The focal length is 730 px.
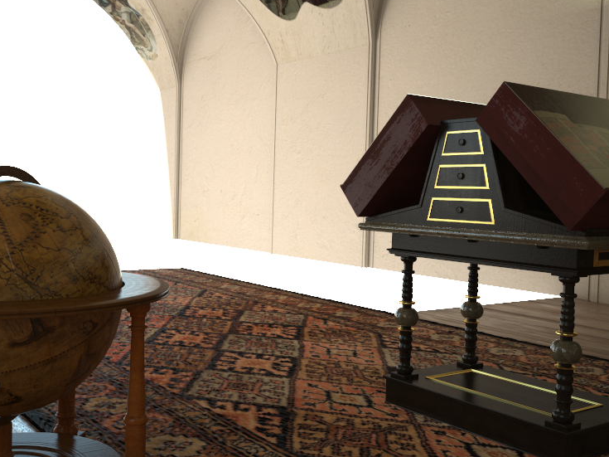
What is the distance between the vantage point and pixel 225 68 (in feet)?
59.5

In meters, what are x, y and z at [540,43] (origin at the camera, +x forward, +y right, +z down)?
(10.89, 3.48, -2.73)

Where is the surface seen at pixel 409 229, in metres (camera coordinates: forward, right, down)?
(4.42, 0.63, 0.00)

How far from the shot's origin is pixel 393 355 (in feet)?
20.4

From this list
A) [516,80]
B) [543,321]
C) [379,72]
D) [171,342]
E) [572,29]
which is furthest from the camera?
[379,72]

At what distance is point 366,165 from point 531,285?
719cm

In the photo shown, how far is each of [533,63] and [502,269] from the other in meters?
3.15

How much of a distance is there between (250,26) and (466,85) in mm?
6920

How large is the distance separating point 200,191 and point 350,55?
6595 mm

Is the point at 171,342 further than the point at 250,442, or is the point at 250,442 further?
the point at 171,342

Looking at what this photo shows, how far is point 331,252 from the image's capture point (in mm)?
14685

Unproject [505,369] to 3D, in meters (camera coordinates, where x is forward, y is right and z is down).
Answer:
(5.84, 1.58, 1.11)

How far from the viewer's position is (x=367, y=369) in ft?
18.7

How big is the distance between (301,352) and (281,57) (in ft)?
35.7

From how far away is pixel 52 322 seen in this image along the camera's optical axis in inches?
99.2

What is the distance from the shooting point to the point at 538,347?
22.1ft

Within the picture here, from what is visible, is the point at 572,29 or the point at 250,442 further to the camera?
the point at 572,29

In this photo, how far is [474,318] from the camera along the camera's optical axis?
5097mm

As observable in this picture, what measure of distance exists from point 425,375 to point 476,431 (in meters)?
0.68

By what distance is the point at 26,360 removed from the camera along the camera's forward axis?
2501 millimetres

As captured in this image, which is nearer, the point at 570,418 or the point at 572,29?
the point at 570,418

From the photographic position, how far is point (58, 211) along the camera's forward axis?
2.68m

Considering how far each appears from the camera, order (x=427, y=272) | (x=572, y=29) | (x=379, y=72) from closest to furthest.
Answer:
1. (x=572, y=29)
2. (x=427, y=272)
3. (x=379, y=72)
